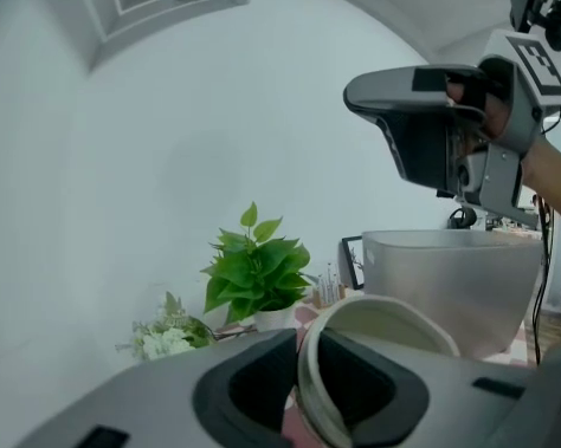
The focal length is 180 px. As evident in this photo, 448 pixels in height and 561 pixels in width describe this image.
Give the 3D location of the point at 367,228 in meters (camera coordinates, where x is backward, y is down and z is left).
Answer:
(-0.661, 0.013, -0.345)

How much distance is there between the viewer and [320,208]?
0.589 metres

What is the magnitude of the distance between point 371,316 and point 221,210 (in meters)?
0.450

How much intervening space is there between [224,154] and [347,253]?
0.506 m

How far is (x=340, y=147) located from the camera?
62.7 centimetres

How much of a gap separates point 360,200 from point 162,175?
655mm

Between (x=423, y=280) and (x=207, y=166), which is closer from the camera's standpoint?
(x=423, y=280)

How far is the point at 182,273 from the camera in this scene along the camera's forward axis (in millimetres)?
445

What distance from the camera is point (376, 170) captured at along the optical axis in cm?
68.9

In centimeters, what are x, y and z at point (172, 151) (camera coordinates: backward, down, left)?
(-44.5, -19.9, 29.2)

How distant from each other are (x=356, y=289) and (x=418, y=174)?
50.8cm

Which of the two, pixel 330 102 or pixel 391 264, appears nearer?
pixel 391 264

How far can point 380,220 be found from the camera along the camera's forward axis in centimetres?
68.9

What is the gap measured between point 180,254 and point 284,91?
0.610m

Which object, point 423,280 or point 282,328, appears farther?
point 282,328

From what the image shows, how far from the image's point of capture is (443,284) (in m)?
0.174

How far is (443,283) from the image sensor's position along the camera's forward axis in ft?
0.570

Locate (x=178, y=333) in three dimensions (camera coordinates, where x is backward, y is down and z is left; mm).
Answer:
(-233, 167, 166)

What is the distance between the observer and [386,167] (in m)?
0.713

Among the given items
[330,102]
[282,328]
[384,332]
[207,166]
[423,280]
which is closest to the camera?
[384,332]

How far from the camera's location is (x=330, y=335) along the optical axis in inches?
3.43

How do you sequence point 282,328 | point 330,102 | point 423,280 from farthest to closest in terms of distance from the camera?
point 330,102, point 282,328, point 423,280

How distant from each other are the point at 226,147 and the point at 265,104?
0.198 metres
